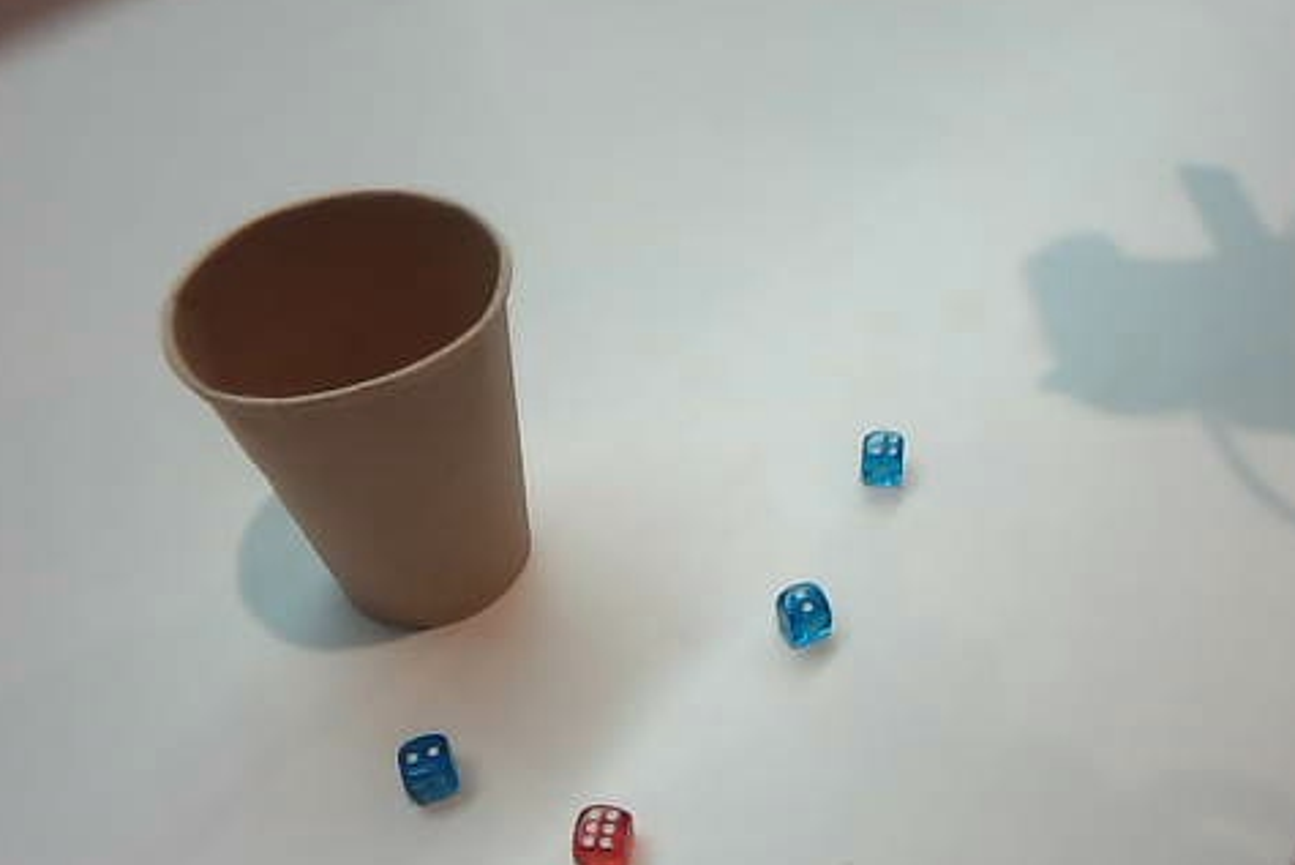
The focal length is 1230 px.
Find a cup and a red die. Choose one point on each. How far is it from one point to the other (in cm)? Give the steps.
Cup: pixel (336, 328), depth ≈ 31.6 cm
Red die: pixel (603, 828), depth ≈ 27.5 cm
Offset across the image ≈ 13.8 cm
Depth offset = 31.6 − 27.5 = 4.1 cm
Straight-line distance = √(offset across the image² + depth offset²) = √(13.8² + 4.1²) = 14.4 cm
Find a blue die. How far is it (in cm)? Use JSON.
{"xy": [429, 768], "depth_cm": 28.8}
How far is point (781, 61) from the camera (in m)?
0.515
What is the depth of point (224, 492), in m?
0.365
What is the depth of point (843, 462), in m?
0.362
